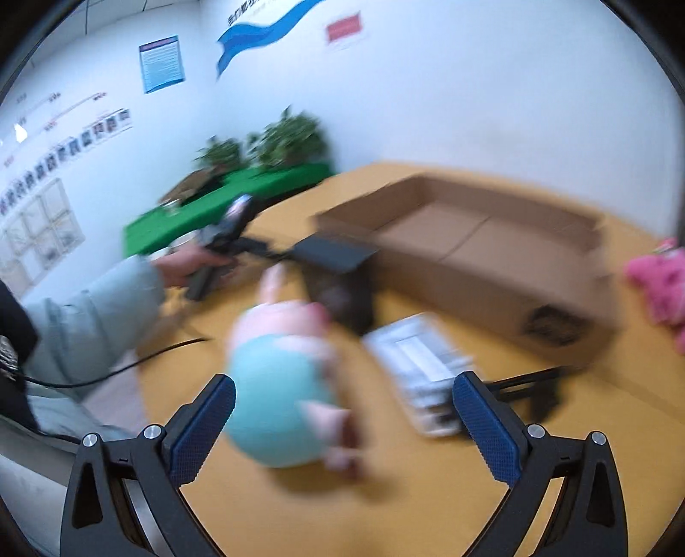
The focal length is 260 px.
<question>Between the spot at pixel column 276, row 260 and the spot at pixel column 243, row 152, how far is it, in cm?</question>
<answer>197 cm</answer>
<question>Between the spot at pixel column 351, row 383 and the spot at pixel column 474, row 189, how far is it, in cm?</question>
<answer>48 cm</answer>
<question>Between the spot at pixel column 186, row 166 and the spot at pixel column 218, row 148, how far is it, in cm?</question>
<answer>39 cm</answer>
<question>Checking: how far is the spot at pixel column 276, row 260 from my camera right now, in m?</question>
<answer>0.44 m</answer>
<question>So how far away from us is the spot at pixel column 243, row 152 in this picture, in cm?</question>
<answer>186 cm</answer>
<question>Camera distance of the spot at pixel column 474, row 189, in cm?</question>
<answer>49 cm</answer>
